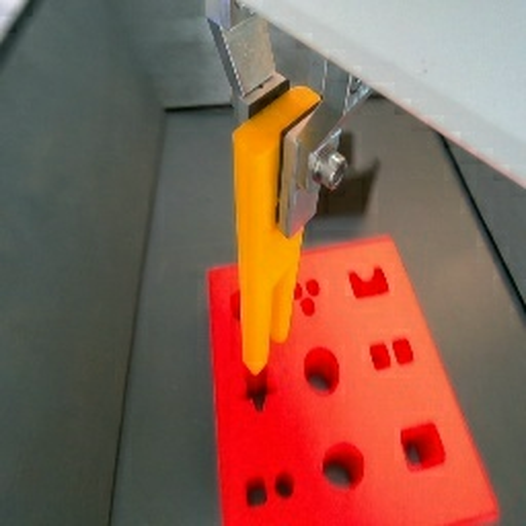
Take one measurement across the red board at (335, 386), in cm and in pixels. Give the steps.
Actual size ~ 22.6 cm
Edges: (217, 393), (446, 380)
Size in pixels = sqrt((446 - 217)**2 + (393 - 380)**2) = 229 px
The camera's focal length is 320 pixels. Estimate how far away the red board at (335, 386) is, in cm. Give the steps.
Distance from the camera = focal length * actual size / size in pixels = 320 * 22.6 / 229 = 31.6 cm
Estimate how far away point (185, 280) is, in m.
0.432
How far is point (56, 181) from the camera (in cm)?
37.7
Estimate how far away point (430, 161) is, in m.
0.536
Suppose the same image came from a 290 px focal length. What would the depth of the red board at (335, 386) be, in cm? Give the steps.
Distance from the camera = focal length * actual size / size in pixels = 290 * 22.6 / 229 = 28.6 cm
